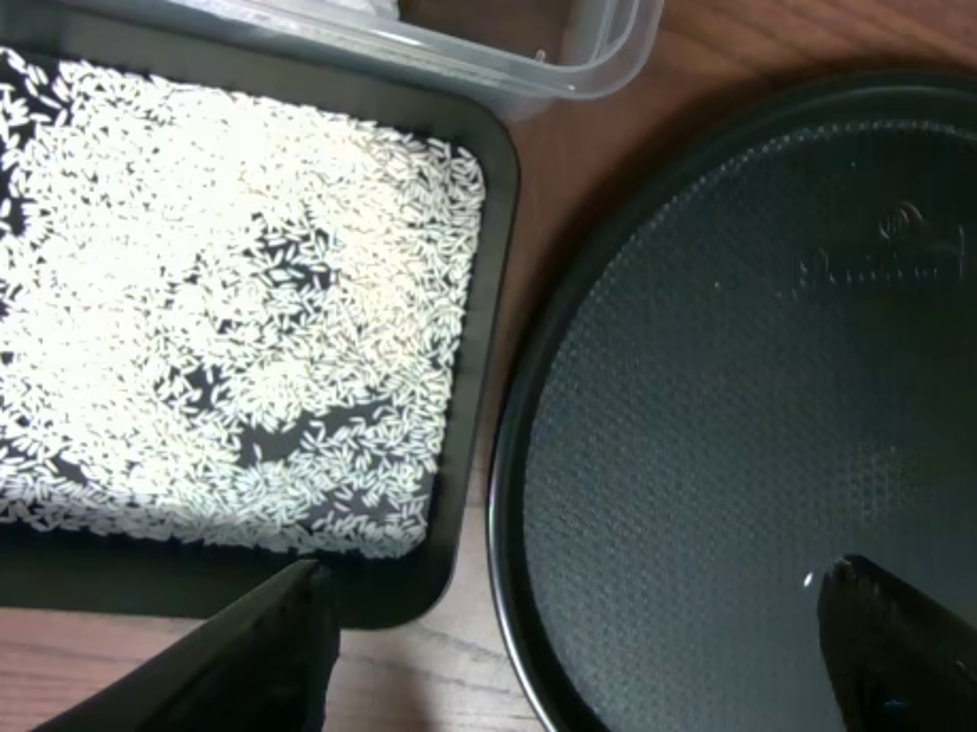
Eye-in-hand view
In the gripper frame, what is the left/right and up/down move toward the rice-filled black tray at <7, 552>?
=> 20.4 cm left, 9.9 cm down
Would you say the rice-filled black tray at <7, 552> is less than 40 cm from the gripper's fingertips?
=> Yes
